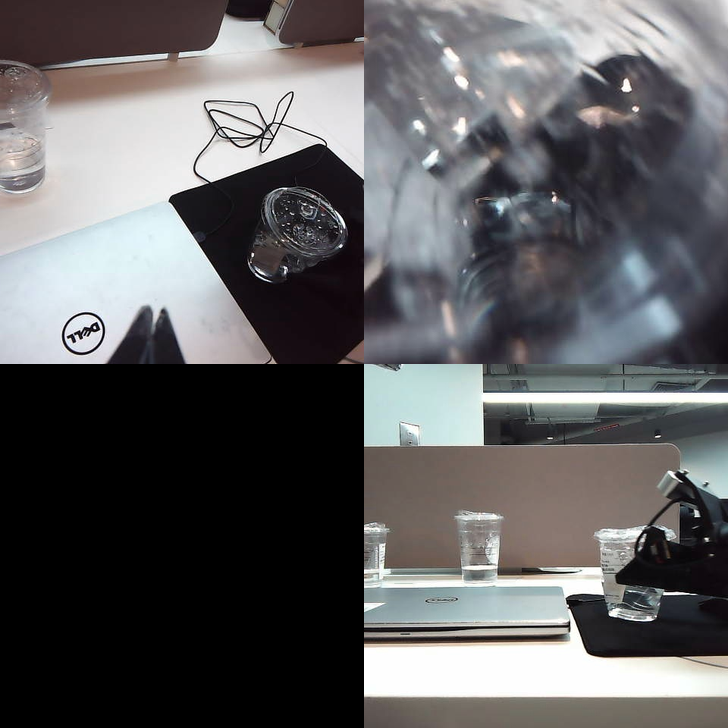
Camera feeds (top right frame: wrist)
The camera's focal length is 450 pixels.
For the fingertips to be even with the cup at x=517, y=168, the arm must advance ten centimetres.
